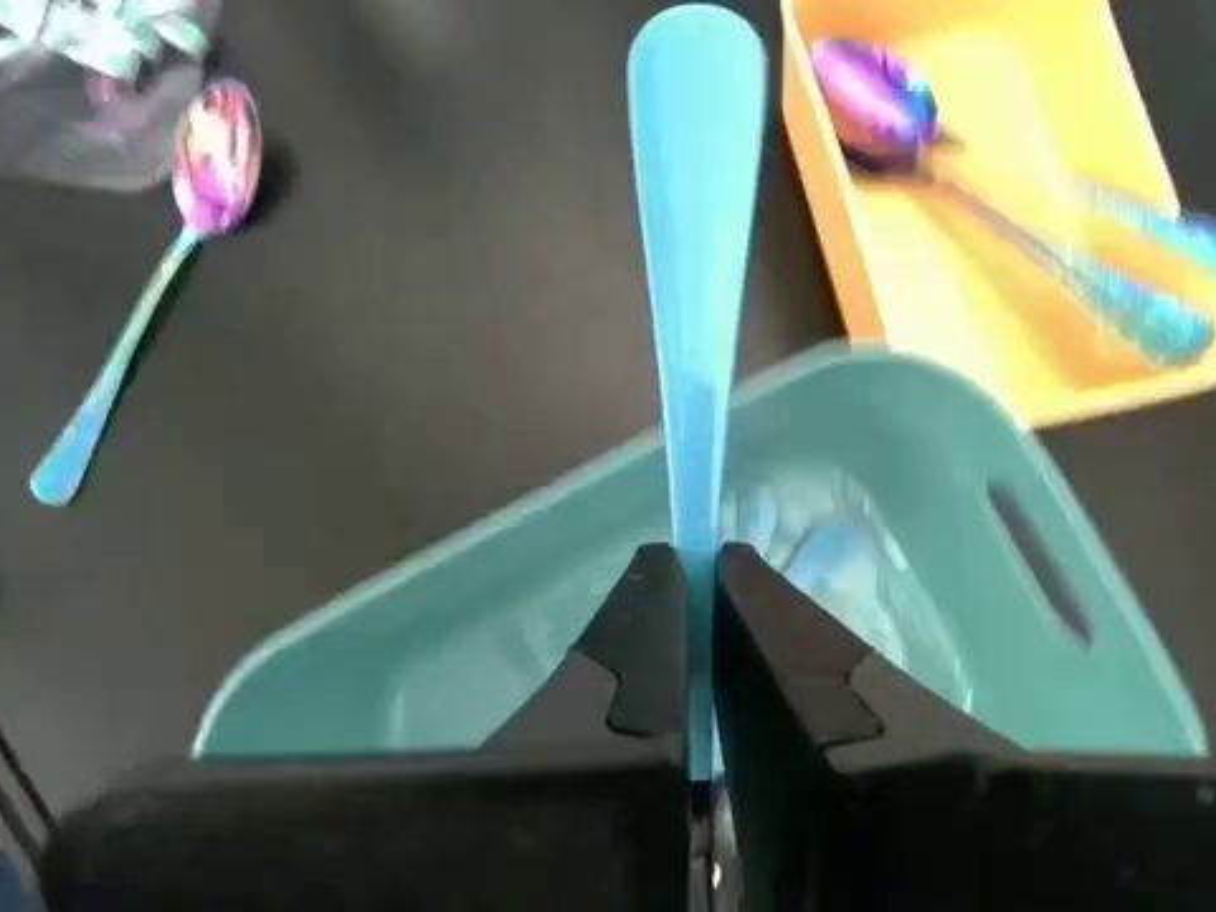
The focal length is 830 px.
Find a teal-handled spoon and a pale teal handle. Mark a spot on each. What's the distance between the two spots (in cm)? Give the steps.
Teal-handled spoon: pixel (219, 140), depth ≈ 37.9 cm
Pale teal handle: pixel (62, 469), depth ≈ 38.0 cm
Difference in the image plane ≈ 16.9 cm
Depth difference = 38.0 - 37.9 = 0.1 cm
Total distance = sqrt(difference in the image plane^2 + depth difference^2) = sqrt(16.9^2 + 0.1^2) = 16.9 cm
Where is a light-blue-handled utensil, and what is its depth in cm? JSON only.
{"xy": [710, 155], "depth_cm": 11.6}
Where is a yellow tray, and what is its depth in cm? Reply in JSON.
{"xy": [946, 295], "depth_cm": 38.4}
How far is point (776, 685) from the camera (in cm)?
7.1
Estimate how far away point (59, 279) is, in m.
0.395
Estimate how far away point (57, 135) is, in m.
0.405
